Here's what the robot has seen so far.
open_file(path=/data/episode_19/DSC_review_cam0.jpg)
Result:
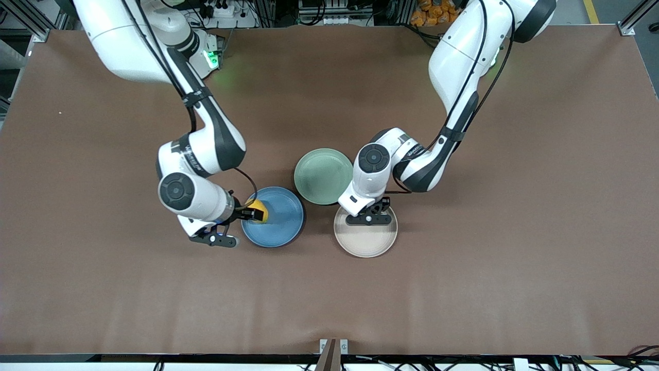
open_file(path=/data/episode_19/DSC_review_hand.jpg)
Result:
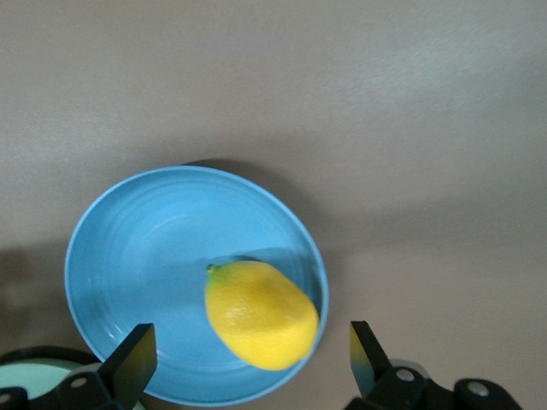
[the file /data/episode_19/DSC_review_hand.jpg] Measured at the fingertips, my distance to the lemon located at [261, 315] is 4.2 cm.
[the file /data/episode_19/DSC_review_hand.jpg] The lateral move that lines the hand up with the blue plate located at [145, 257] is 9.0 cm to the left.
